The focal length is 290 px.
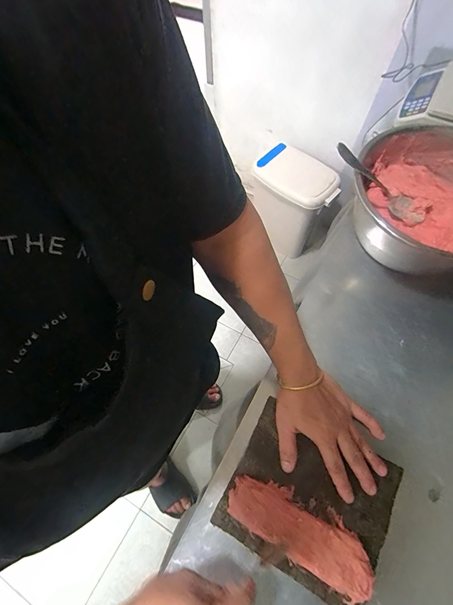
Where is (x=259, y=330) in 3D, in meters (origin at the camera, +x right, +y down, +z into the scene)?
(0.044, 0.038, 0.382)

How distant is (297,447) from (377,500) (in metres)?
0.12

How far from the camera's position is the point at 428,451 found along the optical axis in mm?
407

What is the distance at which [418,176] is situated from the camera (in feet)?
1.92

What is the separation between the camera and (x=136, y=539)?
1.00 meters

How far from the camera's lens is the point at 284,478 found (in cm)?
39.5

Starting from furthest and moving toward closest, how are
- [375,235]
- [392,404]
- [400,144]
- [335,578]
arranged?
[400,144]
[375,235]
[392,404]
[335,578]

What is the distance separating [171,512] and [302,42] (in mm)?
1790

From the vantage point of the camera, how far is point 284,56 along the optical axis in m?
1.16

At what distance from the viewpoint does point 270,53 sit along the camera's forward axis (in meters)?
1.17

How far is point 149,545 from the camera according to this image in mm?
990

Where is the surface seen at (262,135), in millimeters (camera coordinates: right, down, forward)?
(168, -763, 1347)

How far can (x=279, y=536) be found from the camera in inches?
14.23

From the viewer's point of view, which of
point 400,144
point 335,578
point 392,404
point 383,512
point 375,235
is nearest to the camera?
point 335,578

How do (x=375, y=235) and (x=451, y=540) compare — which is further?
(x=375, y=235)

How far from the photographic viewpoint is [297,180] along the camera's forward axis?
1243 mm

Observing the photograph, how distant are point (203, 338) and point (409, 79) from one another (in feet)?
3.33

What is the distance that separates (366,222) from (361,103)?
0.89m

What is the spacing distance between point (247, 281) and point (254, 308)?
4.1 centimetres

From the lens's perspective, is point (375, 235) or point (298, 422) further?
point (375, 235)

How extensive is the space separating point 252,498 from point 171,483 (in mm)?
817

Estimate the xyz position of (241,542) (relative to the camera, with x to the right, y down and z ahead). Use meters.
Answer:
(0.020, 0.311, 0.368)

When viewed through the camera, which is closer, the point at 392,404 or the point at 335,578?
the point at 335,578
